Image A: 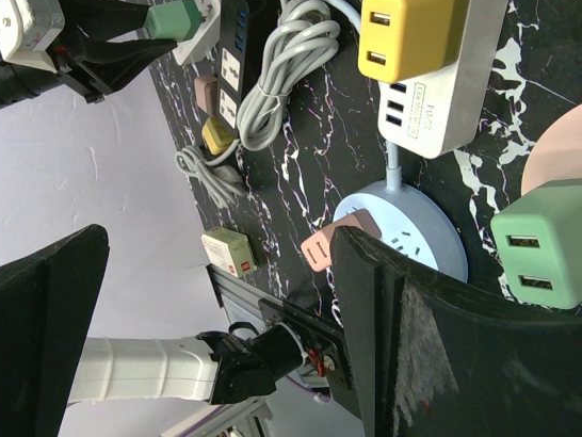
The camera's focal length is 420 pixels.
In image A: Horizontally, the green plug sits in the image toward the left.
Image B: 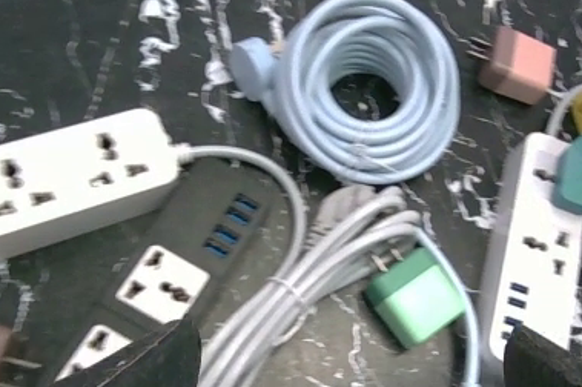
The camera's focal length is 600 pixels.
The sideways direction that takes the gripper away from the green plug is left.
